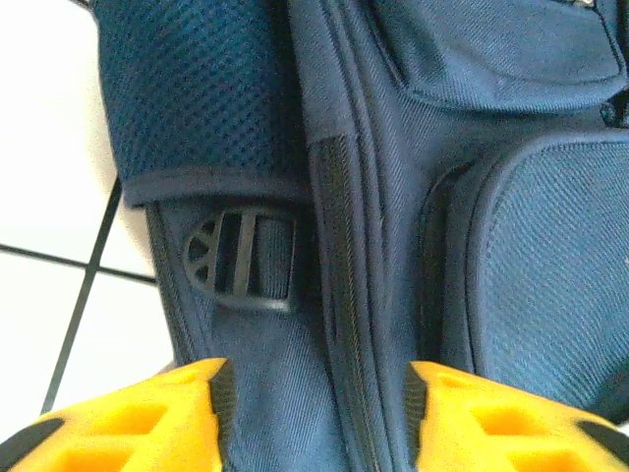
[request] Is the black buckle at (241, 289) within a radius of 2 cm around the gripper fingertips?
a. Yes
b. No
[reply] b.
